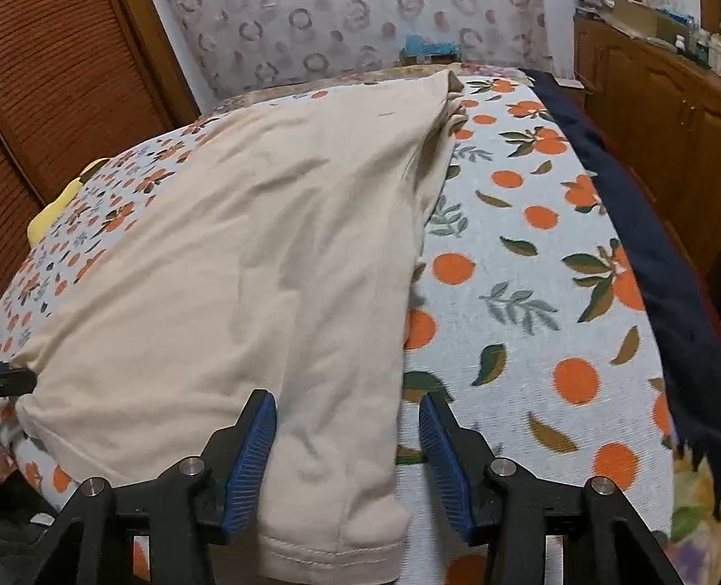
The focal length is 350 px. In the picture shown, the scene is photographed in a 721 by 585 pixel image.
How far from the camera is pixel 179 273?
0.197 m

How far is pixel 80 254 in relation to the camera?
0.955 feet

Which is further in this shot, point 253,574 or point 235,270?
point 235,270

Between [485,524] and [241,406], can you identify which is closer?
[485,524]

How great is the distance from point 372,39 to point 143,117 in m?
1.313

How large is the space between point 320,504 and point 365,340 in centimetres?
6.3

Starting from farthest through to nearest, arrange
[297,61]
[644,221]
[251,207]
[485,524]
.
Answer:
[297,61] → [644,221] → [251,207] → [485,524]

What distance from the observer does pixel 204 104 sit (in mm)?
1968

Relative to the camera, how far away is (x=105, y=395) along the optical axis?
0.147 m

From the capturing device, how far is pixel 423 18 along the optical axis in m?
1.487

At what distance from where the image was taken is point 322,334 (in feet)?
0.448

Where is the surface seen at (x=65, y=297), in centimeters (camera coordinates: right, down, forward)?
(-28.0, 0.1, 25.1)

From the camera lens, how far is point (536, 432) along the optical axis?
4.85 inches

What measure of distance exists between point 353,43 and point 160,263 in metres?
2.033

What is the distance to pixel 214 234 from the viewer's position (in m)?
0.213

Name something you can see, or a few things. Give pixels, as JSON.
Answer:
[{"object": "dark blue blanket", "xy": [653, 264]}, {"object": "louvered wooden door", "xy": [19, 93]}]

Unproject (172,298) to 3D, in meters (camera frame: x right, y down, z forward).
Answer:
(-0.108, 0.002, 0.184)

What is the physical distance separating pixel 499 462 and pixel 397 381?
0.056 m
